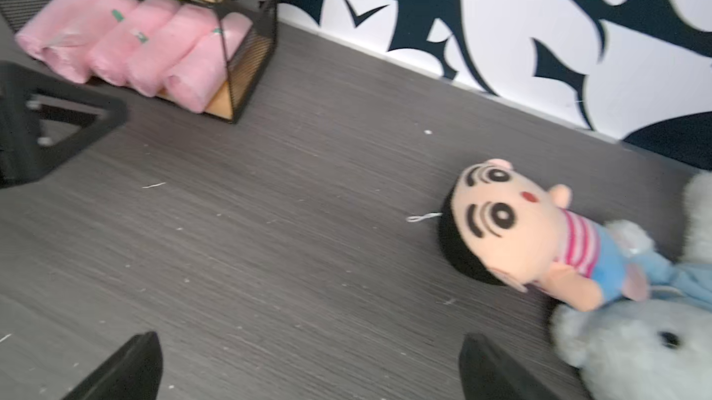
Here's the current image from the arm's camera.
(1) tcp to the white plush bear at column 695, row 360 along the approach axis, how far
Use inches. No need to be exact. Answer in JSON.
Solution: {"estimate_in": 4}
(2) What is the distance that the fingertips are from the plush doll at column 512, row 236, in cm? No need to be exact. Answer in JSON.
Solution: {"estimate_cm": 26}
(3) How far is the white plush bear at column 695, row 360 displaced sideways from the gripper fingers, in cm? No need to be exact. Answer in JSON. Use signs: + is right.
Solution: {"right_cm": 29}
